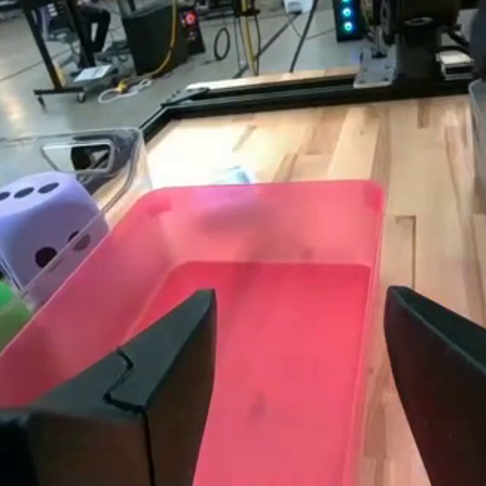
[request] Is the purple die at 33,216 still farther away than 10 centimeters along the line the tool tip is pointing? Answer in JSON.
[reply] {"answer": true}
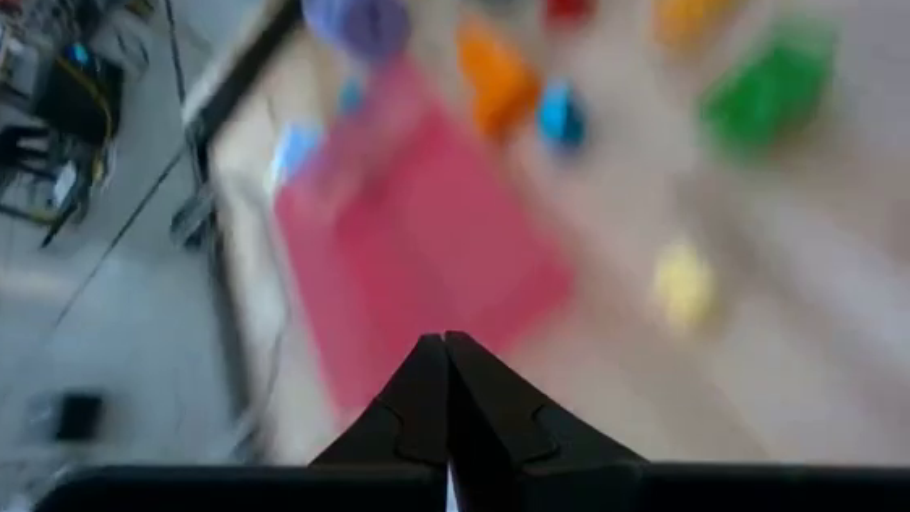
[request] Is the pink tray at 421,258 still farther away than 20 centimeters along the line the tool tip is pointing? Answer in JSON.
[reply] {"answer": true}
